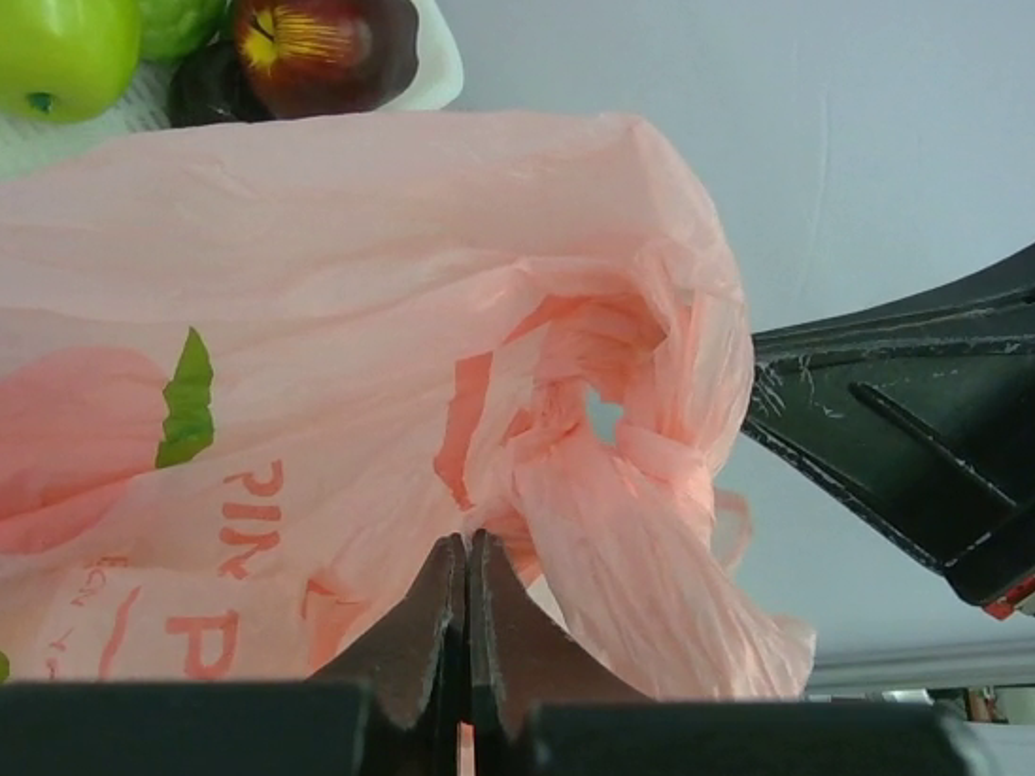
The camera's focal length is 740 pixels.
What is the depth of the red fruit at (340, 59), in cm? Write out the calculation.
True size ≈ 8.3 cm
Edges: (240, 59), (416, 59)
Apparent size = 416 − 240 = 176 px
Depth = focal length × true size / apparent size = 740 × 8.3 / 176 = 34.9 cm
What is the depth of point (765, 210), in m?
0.59
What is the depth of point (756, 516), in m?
0.76
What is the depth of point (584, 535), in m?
0.14
